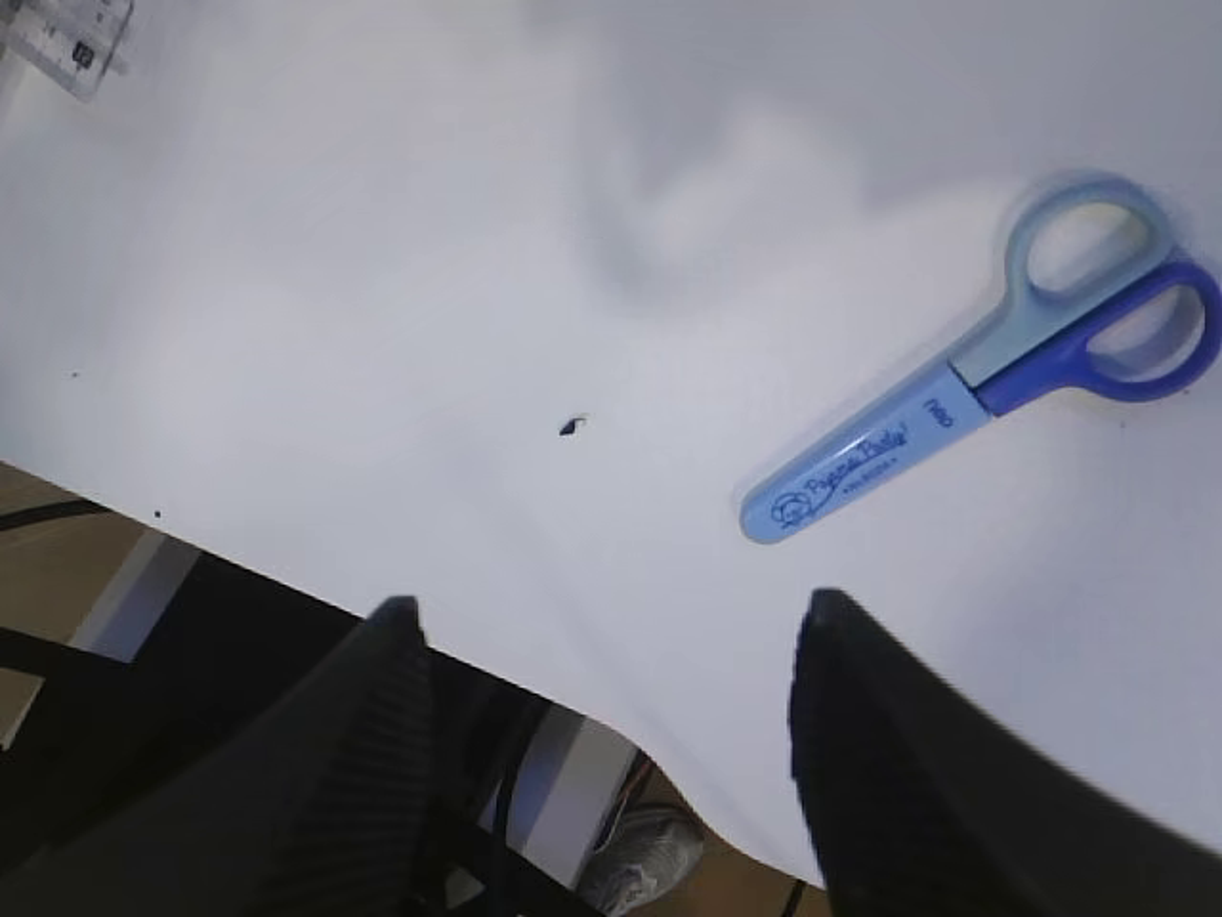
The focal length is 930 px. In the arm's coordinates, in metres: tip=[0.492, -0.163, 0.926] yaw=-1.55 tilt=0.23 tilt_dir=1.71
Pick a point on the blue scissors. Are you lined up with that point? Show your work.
Blue scissors: pixel (972, 392)
Spot straight below the gripper: (714, 301)
Offset right in the image ≈ 0.064 m
Offset up in the image ≈ -0.015 m
Image right, in the arm's axes = (cos(yaw), sin(yaw)) = (cos(-1.55), sin(-1.55)) = (0.021, -1.000)
Image up, in the arm's axes = (-sin(yaw), cos(yaw)) = (1.000, 0.021)
Move = offset right × image right + offset up × image up = 0.064 × (0.021, -1.000) + (-0.015) × (1.000, 0.021) = (-0.014, -0.064) m
Goal = tip + move = (0.492, -0.163) + (-0.014, -0.064) = (0.478, -0.227) m
Distance to move = √((-0.014)² + (-0.064)²) = 0.066 m
Lined up (within 0.02 m)? 0.066 ≥ 0.02, so no
